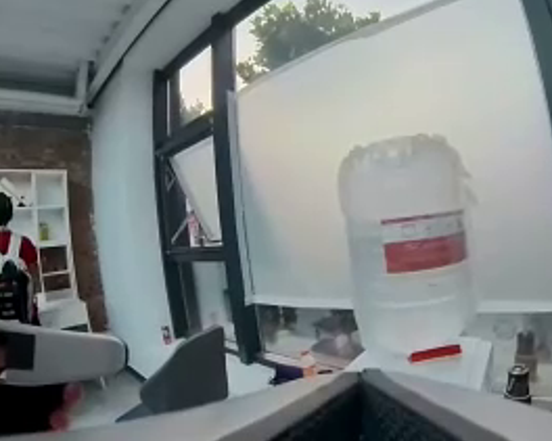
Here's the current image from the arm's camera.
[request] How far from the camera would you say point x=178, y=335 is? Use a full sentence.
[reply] The distance between the lens and point x=178, y=335 is 2.50 meters.
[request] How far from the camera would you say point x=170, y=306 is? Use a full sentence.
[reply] The distance between the lens and point x=170, y=306 is 2.50 meters.
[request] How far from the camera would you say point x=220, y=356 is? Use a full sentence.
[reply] The distance between the lens and point x=220, y=356 is 1.32 meters.
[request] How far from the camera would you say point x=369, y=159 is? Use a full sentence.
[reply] The distance between the lens and point x=369, y=159 is 0.57 meters.
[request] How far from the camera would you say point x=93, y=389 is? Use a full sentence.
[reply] The distance between the lens and point x=93, y=389 is 2.42 meters.
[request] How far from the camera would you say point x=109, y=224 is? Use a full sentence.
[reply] The distance between the lens and point x=109, y=224 is 2.71 meters.
